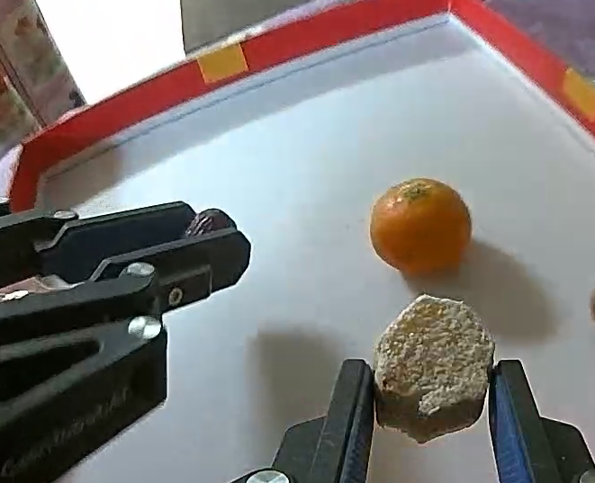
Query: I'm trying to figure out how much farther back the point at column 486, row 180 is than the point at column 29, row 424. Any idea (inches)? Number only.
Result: 5.0
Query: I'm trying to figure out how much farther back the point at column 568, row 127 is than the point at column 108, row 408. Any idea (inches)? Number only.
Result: 4.6
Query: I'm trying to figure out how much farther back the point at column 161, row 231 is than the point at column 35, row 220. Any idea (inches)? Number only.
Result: 0.9
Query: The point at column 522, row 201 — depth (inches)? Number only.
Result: 7.9
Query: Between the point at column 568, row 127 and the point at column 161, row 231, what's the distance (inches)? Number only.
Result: 6.8
